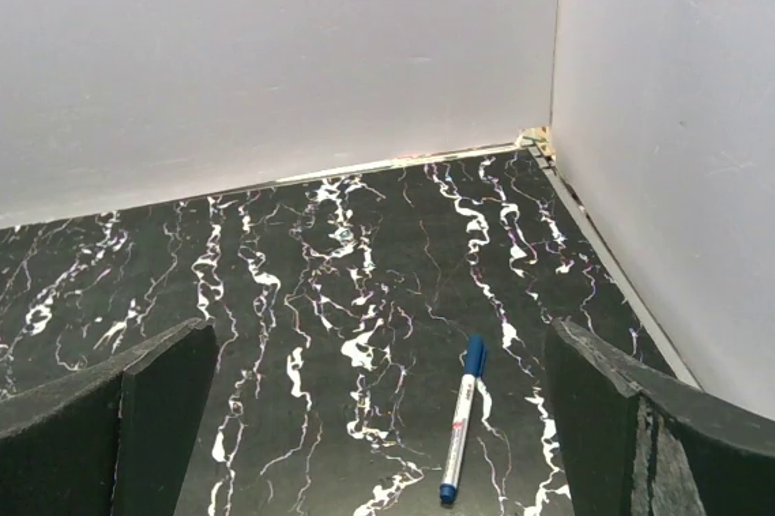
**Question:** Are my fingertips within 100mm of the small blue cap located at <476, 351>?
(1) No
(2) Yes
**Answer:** 1

